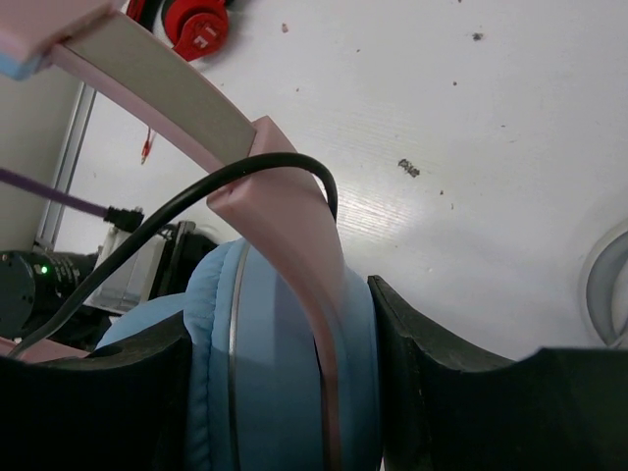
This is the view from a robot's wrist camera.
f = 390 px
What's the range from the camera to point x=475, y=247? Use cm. 43.3
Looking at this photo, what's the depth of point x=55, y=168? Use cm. 69.3
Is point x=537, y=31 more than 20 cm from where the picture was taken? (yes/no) yes
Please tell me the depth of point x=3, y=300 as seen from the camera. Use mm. 274
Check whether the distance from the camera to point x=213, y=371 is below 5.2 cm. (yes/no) no
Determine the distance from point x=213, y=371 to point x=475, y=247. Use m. 0.397
